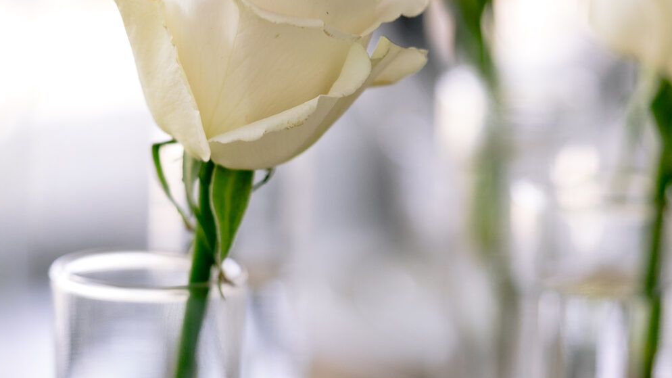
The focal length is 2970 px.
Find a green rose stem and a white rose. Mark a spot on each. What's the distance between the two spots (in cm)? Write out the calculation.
Green rose stem: at (209, 247), depth ~ 67.6 cm
White rose: at (259, 32), depth ~ 62.9 cm
Offset in the image plane ~ 4.6 cm
Depth offset = 67.6 - 62.9 = 4.7 cm
Straight-line distance = sqrt(offset in the image plane**2 + depth offset**2) = sqrt(4.6**2 + 4.7**2) = 6.6 cm
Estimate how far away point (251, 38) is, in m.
0.630
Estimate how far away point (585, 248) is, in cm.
80.4
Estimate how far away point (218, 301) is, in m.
0.695
